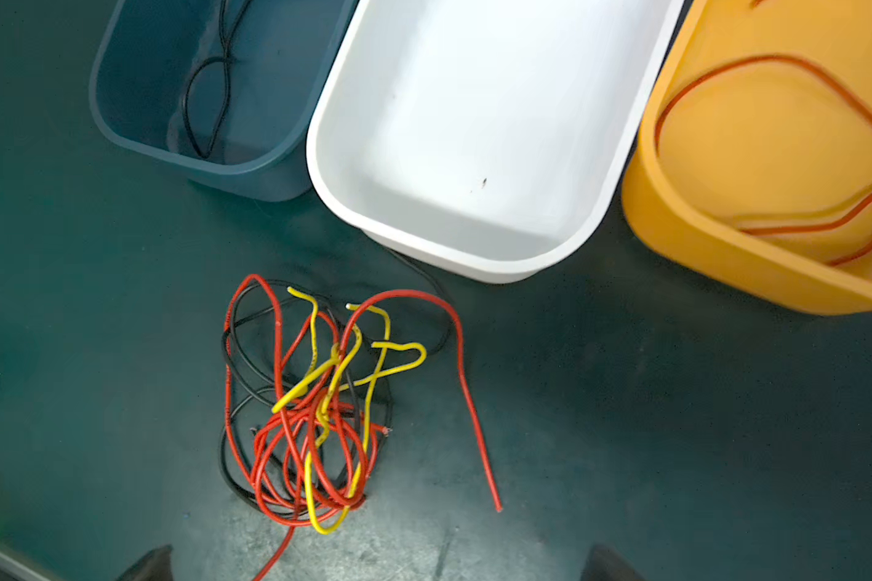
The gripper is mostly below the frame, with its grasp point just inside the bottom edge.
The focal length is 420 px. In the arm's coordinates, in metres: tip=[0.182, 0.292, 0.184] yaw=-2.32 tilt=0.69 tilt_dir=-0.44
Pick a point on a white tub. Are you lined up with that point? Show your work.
White tub: at (492, 79)
Where the gripper would land if lowered straight down: (439, 473)
Offset right in the image: about 0.043 m
Offset up in the image: about 0.245 m
Image right, in the arm's axes = (cos(yaw), sin(yaw)) = (cos(-2.32), sin(-2.32)) = (-0.681, -0.732)
Image up, in the arm's axes = (-sin(yaw), cos(yaw)) = (0.732, -0.681)
Move = offset right * image right + offset up * image up = 0.043 * (-0.681, -0.732) + 0.245 * (0.732, -0.681) = (0.150, -0.198) m
Target = tip + move = (0.182, 0.292) + (0.150, -0.198) = (0.332, 0.094) m
Distance to move = sqrt(0.150^2 + (-0.198)^2) = 0.248 m
Lined up (within 0.02 m)? 0.248 >= 0.02, so no
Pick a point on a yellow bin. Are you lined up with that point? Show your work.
Yellow bin: at (771, 161)
Where the gripper would land if lowered straight down: (439, 473)
Offset right in the image: about 0.198 m
Offset up in the image: about 0.169 m
Image right, in the arm's axes = (cos(yaw), sin(yaw)) = (cos(-2.32), sin(-2.32)) = (-0.681, -0.732)
Image up, in the arm's axes = (-sin(yaw), cos(yaw)) = (0.732, -0.681)
Move = offset right * image right + offset up * image up = 0.198 * (-0.681, -0.732) + 0.169 * (0.732, -0.681) = (-0.011, -0.260) m
Target = tip + move = (0.182, 0.292) + (-0.011, -0.260) = (0.171, 0.032) m
Distance to move = sqrt((-0.011)^2 + (-0.260)^2) = 0.260 m
Lined up (within 0.02 m)? 0.260 >= 0.02, so no
